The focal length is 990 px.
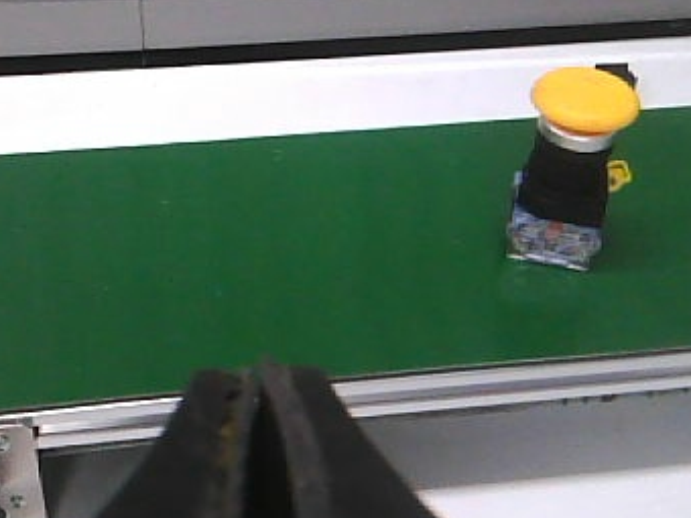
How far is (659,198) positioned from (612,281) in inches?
2.44

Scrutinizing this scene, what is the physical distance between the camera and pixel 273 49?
0.645m

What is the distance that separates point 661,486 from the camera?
1.389ft

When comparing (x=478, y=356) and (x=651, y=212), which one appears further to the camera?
(x=651, y=212)

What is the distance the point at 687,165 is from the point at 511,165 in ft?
0.259

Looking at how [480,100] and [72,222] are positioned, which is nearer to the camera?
[72,222]

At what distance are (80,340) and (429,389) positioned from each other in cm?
13.0

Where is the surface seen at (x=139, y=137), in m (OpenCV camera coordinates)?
(-0.121, -0.071, 0.574)

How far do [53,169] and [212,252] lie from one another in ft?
0.298

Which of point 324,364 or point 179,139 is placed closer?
point 324,364

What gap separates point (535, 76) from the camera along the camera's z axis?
0.644 metres

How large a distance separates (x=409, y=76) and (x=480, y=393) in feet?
1.017

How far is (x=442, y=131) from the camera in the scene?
47.7cm

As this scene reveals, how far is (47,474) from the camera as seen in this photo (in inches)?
14.96

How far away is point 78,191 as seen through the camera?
0.427 meters

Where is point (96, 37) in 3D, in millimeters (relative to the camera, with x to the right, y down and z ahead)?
(-158, -140, 615)

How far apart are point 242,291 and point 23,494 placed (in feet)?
0.362

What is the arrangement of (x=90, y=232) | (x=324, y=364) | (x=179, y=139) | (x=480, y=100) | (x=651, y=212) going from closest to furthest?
(x=324, y=364) < (x=90, y=232) < (x=651, y=212) < (x=179, y=139) < (x=480, y=100)

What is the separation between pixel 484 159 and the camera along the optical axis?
462 millimetres

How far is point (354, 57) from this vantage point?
650mm

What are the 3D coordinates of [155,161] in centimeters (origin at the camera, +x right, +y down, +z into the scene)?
(-8.6, -4.4, 44.5)

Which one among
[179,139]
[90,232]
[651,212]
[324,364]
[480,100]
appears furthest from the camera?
[480,100]

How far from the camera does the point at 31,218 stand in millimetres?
412
